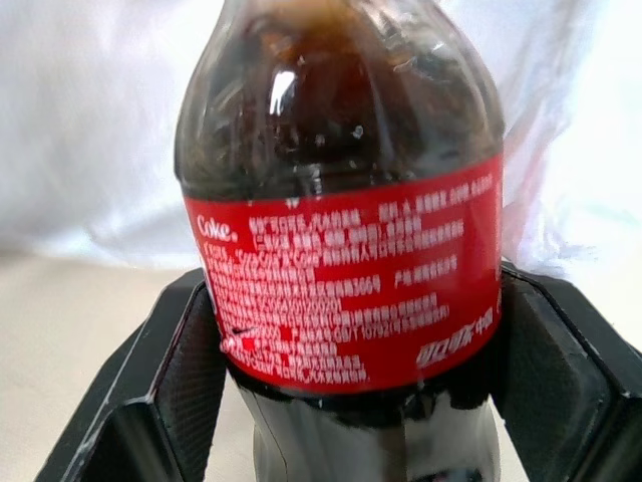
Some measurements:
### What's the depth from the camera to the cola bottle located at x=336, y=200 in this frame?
Approximately 5.3 cm.

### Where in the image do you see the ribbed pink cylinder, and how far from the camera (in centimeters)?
This image doesn't seem to have a ribbed pink cylinder in it.

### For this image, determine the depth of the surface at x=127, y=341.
Around 6.3 cm.

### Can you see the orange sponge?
no

